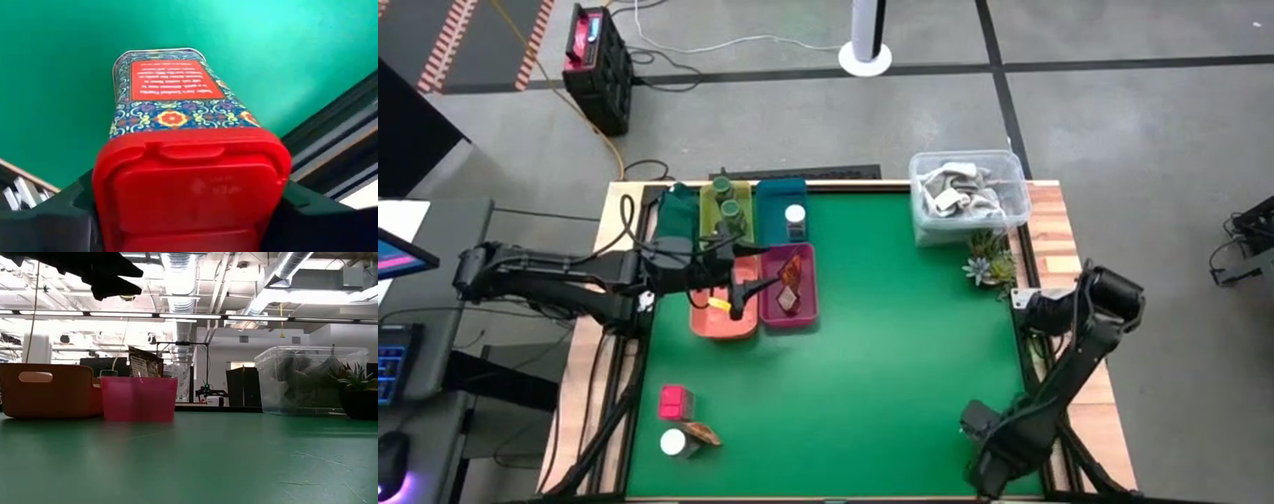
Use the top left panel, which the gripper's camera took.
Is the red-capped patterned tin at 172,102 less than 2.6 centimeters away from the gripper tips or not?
no

